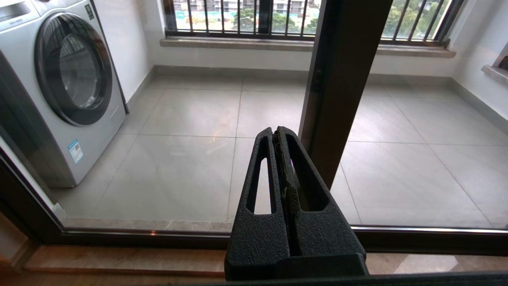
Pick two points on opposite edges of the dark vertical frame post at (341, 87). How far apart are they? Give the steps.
Actual size ≈ 12.3 cm
Endpoints: (308, 77), (361, 94)
Size in the image = √((361 − 308)² + (94 − 77)²) = 56 px
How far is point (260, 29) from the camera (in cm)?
220.1
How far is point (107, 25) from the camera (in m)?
1.48
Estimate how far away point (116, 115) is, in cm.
154.0
